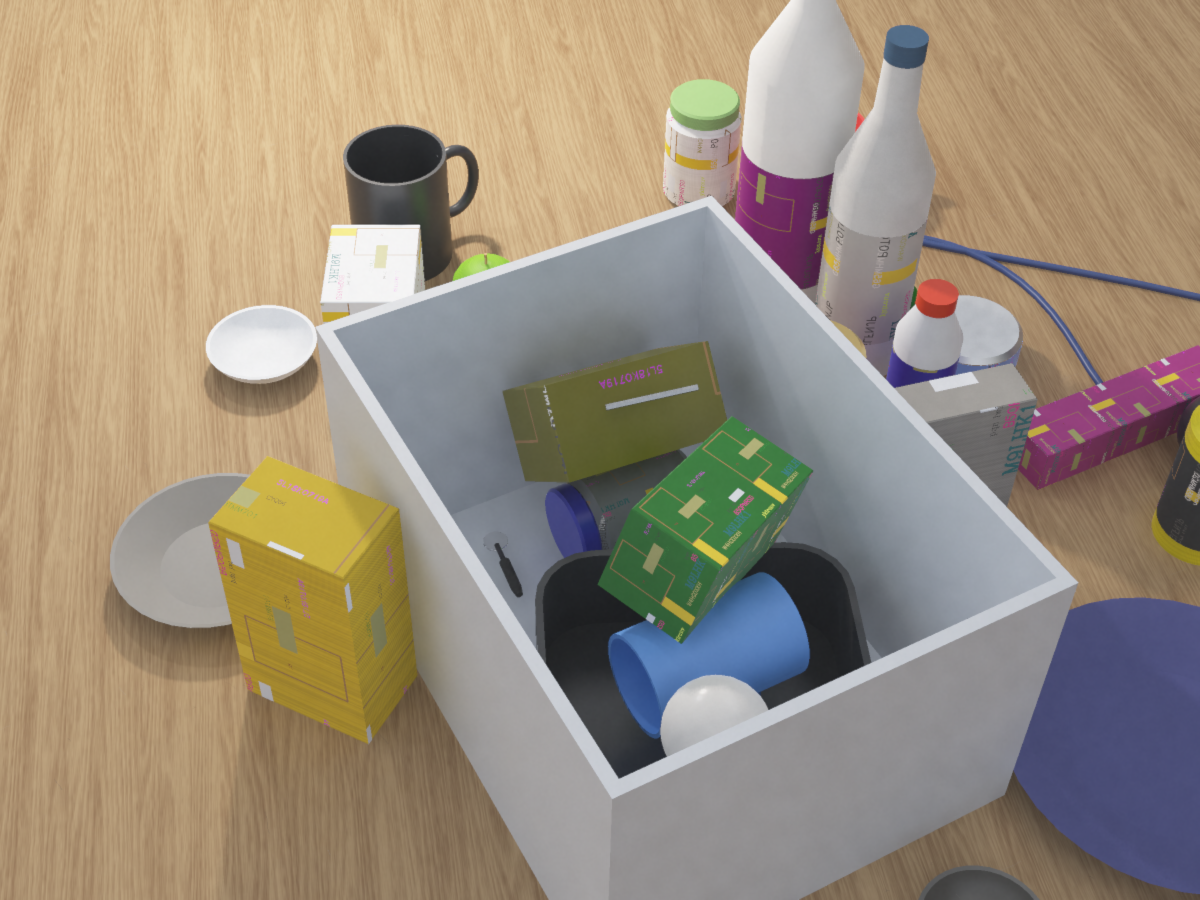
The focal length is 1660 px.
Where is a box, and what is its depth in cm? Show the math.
Pixel: (1109, 419)
Endpoints: (1099, 384), (1127, 452)
Apparent span = √((1127 − 1099)² + (452 − 384)²) = 74 px
Physical span ≈ 5.8 cm
Distance = focal length × physical span / apparent span = 1660 × 5.8 / 74 = 130.1 cm
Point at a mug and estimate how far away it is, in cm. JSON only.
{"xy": [411, 199], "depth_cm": 138.1}
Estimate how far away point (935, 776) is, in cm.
102.0
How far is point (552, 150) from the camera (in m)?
1.58
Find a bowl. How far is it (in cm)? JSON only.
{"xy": [261, 344], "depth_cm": 138.4}
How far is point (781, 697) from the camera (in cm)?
114.1
